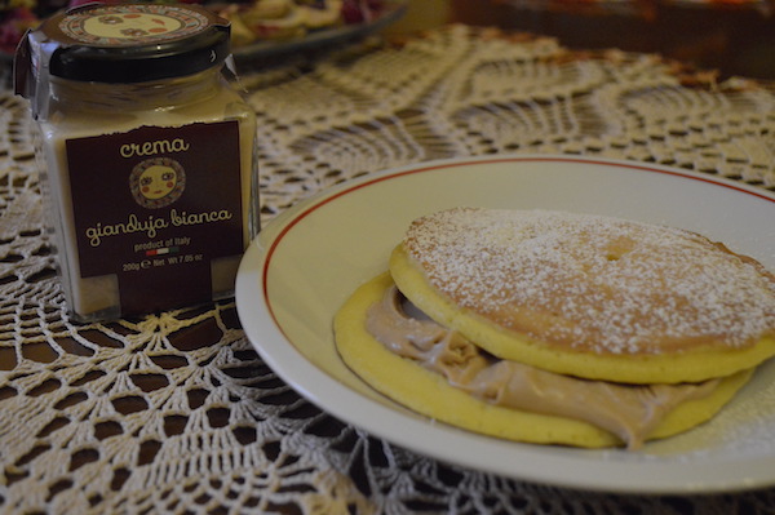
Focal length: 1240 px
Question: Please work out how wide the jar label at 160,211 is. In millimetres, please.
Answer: 55 millimetres

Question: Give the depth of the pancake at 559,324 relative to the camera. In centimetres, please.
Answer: 36.4 centimetres

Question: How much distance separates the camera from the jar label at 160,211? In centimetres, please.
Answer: 41.1 centimetres

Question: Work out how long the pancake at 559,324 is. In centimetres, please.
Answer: 13.1 centimetres

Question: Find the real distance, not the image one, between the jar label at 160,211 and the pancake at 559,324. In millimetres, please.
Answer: 138 millimetres

